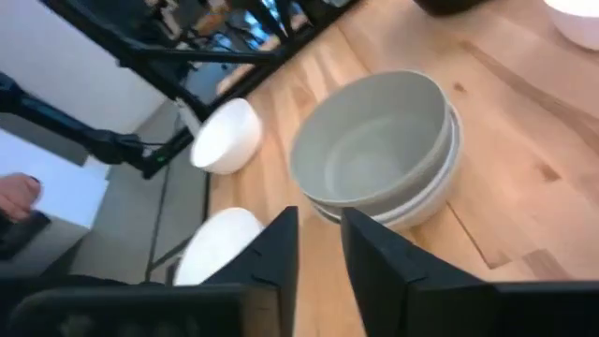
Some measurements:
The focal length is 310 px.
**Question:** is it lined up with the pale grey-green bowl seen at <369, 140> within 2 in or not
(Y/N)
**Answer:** N

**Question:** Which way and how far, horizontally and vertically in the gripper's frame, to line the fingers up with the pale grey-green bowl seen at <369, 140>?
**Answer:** The in-plane displacement from the gripper axis to the pale grey-green bowl seen at <369, 140> amounts to 0.078 m right and 0.046 m down.

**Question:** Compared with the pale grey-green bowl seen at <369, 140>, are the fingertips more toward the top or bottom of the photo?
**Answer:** The fingertips are closer to the bottom edge than the pale grey-green bowl seen at <369, 140>.

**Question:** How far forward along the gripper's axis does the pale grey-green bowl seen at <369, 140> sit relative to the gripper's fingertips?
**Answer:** The pale grey-green bowl seen at <369, 140> is 0.271 m ahead.

